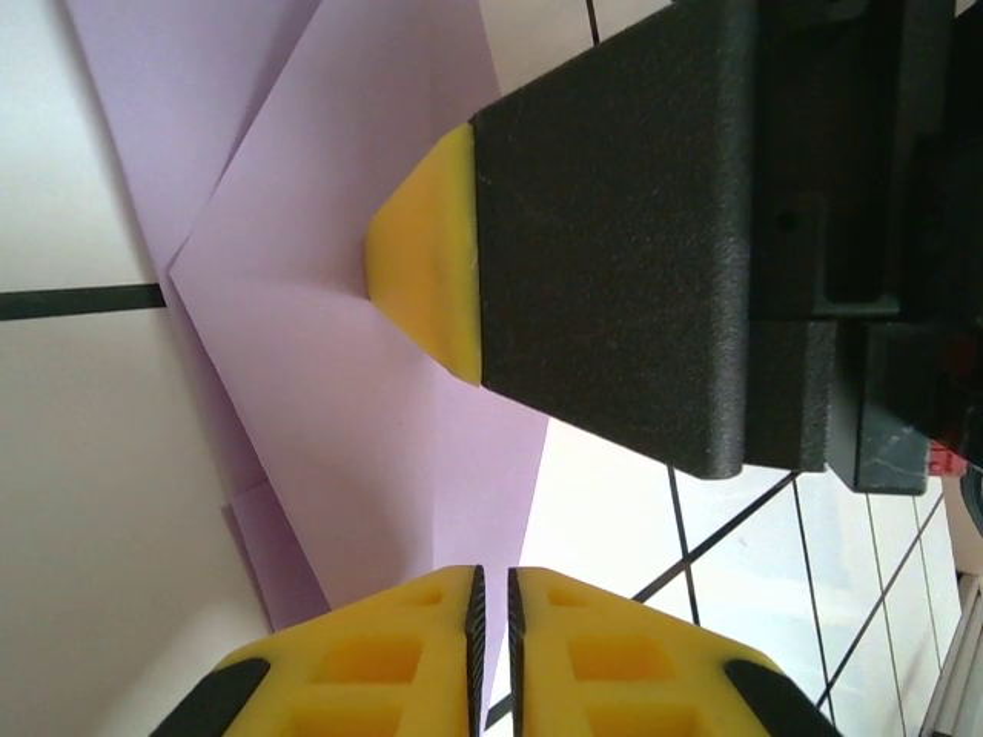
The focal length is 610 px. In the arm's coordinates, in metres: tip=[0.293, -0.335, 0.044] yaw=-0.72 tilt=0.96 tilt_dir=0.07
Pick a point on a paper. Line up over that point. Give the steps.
Paper: pixel (338, 369)
Spot straight below the gripper: (368, 567)
Gap right in the image: about -0.008 m
Gap up in the image: about 0.038 m
Image right, in the arm's axes = (cos(yaw), sin(yaw)) = (cos(-0.72), sin(-0.72)) = (0.752, -0.659)
Image up, in the arm's axes = (-sin(yaw), cos(yaw)) = (0.659, 0.752)
Move = gap right * image right + gap up * image up = -0.008 * (0.752, -0.659) + 0.038 * (0.659, 0.752) = (0.019, 0.034) m
New position = tip + move = (0.293, -0.335) + (0.019, 0.034) = (0.312, -0.301) m
Distance to move = sqrt(0.019^2 + 0.034^2) = 0.039 m
Lined up already (within 0.02 m)? 0.039 >= 0.02, so no
